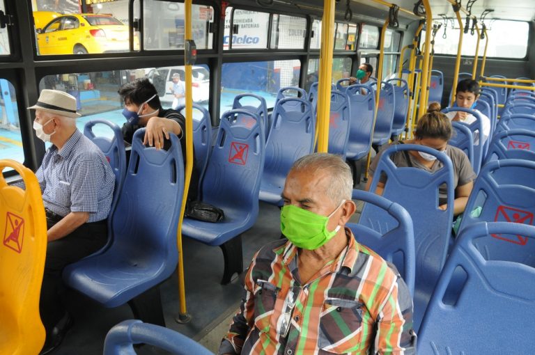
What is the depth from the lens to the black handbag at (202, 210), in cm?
295.1
